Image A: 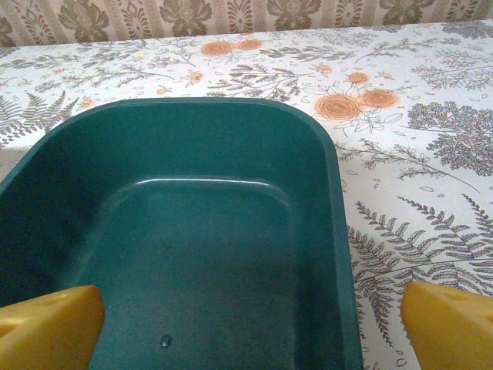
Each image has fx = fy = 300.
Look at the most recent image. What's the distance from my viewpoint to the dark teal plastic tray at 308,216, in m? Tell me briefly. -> About 0.17 m.
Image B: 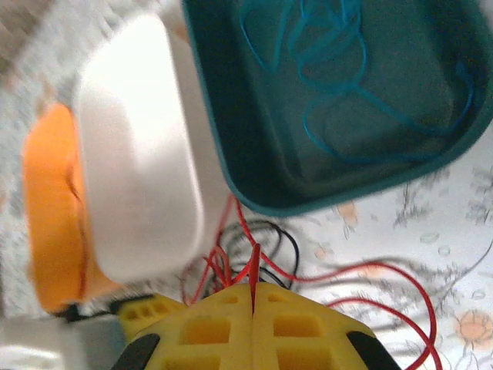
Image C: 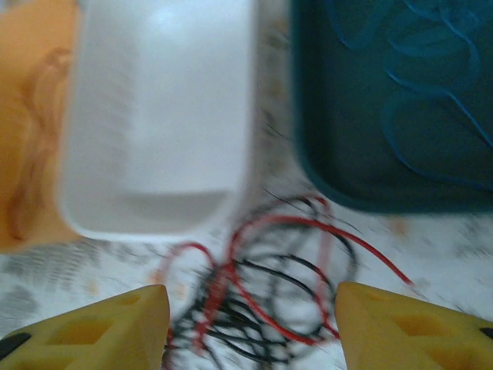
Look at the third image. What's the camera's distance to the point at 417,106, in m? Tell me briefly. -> Maybe 0.21 m.
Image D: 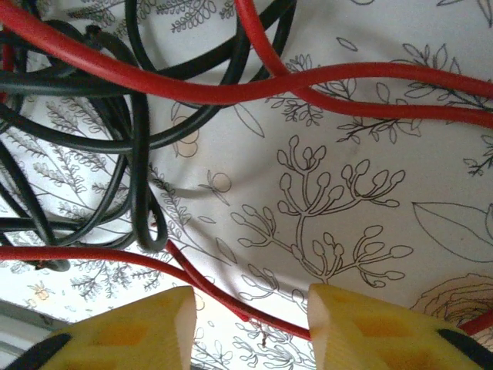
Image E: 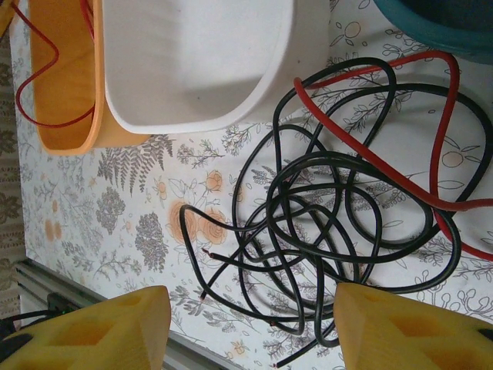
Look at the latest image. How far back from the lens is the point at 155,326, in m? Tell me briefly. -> Depth: 0.08 m.
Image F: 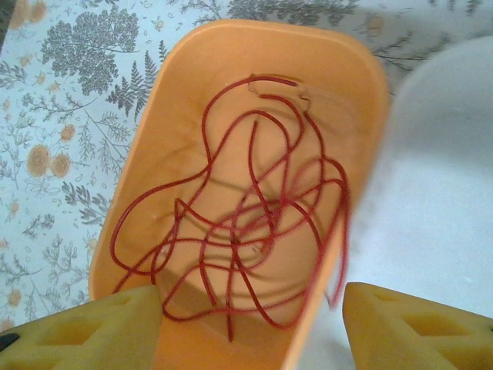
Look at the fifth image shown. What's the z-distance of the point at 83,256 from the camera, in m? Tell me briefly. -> Estimated at 0.42 m.
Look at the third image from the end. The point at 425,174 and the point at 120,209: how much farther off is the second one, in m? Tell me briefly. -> Something like 0.04 m.
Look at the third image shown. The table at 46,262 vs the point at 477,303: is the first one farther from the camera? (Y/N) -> Y
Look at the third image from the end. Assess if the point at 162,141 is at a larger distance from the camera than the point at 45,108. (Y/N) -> N
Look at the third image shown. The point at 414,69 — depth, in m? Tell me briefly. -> Estimated at 0.21 m.
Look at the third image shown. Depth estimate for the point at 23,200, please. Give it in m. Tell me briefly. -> Maybe 0.34 m.
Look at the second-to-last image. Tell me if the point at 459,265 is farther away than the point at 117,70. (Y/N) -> N
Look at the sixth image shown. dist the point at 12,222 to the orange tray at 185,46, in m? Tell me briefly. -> About 0.32 m, straight-line.
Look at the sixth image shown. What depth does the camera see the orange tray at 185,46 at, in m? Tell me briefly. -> Close to 0.22 m.
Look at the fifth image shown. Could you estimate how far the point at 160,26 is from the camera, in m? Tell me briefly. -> 0.25 m from the camera.
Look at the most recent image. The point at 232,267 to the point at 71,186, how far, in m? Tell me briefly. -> Straight line: 0.21 m.
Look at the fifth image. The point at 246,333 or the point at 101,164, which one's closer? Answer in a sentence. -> That would be the point at 246,333.
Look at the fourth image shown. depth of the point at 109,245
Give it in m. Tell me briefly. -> Maybe 0.13 m.
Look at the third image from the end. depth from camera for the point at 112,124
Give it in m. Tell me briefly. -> 0.10 m.
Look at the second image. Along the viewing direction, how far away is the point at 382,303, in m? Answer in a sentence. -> I'd say 0.21 m.
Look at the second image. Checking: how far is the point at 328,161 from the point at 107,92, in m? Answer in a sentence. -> They're about 0.28 m apart.
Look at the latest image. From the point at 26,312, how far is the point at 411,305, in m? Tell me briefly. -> Around 0.41 m.
